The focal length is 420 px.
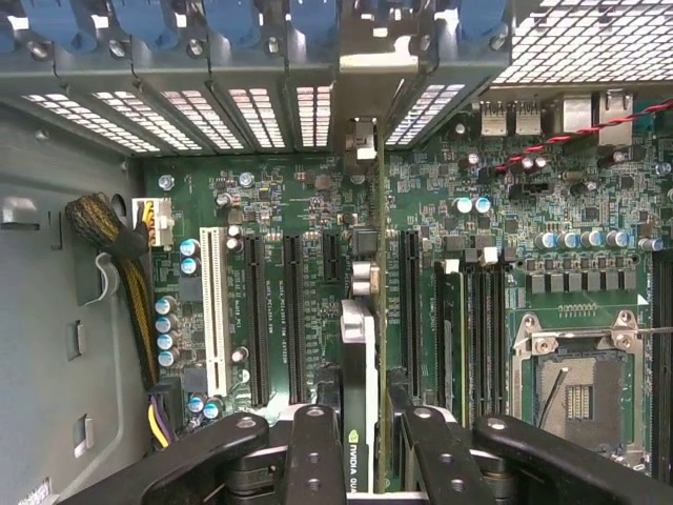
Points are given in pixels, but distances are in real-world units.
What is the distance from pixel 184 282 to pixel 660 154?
10.58 inches

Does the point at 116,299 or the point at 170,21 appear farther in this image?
the point at 116,299

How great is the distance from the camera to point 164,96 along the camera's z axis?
0.126 meters

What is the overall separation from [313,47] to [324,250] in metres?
0.120

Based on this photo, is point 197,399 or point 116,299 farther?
point 197,399

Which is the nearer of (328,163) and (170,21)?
(170,21)

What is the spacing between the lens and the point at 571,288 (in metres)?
0.221

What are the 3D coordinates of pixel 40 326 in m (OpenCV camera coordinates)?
(-0.101, 0.024, 0.141)

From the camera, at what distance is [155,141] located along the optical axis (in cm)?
18.3

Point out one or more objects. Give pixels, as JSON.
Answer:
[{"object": "gpu", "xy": [358, 347]}]

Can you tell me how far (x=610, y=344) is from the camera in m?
0.228

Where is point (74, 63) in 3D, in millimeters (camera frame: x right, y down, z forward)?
(-68, -51, 107)

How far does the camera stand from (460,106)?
0.150 metres

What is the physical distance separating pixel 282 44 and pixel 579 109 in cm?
15.8

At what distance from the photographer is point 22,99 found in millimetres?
121

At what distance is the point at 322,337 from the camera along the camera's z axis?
0.730 feet

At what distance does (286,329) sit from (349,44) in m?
0.150

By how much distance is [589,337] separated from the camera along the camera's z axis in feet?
0.743
